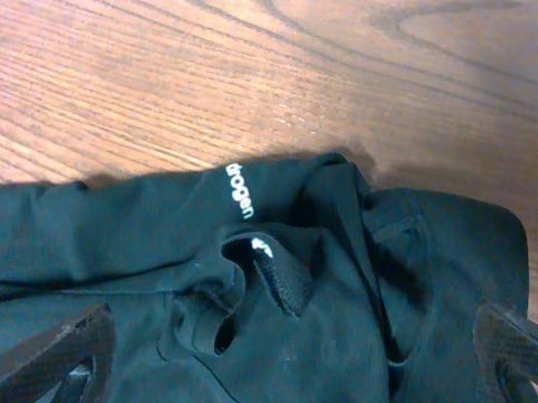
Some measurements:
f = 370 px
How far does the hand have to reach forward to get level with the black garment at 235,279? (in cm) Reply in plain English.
11.7 centimetres ahead.

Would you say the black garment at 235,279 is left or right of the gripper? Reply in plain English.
Left, judging by the image.

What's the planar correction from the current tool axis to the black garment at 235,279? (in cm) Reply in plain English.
Go 3.6 centimetres to the left and 7.1 centimetres down.

